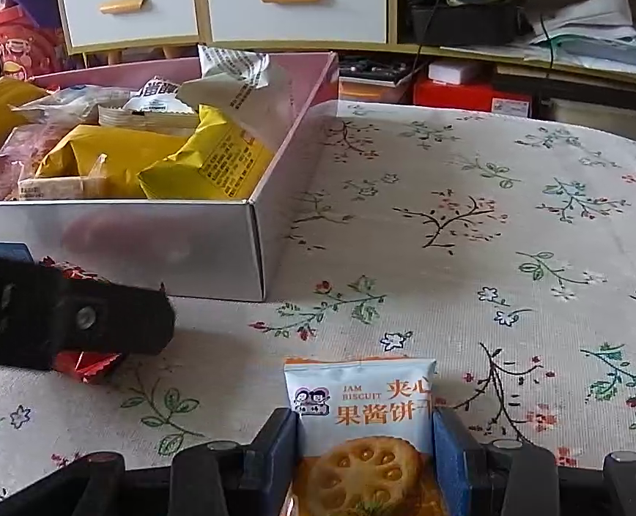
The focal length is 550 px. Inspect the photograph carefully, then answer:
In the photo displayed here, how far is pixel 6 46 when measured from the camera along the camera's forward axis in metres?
1.242

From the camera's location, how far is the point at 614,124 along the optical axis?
935 mm

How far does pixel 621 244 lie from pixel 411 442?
17.4 cm

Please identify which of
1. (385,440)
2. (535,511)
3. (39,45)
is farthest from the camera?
(39,45)

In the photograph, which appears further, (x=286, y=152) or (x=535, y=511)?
(x=286, y=152)

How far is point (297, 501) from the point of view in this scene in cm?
12.1

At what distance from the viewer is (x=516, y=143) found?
32.6 centimetres

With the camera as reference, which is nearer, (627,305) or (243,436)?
(243,436)

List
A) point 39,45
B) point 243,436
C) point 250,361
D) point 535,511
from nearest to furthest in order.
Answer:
point 535,511
point 243,436
point 250,361
point 39,45

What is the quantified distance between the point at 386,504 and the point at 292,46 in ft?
3.381

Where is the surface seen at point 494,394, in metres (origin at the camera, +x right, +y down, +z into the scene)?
(0.059, 0.046, 0.174)

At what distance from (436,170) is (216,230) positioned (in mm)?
150

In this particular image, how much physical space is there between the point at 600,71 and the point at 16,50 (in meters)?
1.395

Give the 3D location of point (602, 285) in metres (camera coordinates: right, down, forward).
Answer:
(0.123, 0.011, 0.214)

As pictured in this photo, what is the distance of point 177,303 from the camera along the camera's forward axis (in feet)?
0.725

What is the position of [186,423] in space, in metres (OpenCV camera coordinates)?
(-0.044, 0.054, 0.173)

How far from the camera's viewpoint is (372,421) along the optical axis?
134 mm

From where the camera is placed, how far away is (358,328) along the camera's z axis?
8.06 inches

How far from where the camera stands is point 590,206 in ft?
0.872

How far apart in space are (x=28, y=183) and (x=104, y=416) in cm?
11.9

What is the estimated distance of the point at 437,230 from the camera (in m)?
0.254

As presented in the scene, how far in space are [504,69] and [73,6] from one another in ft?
3.151
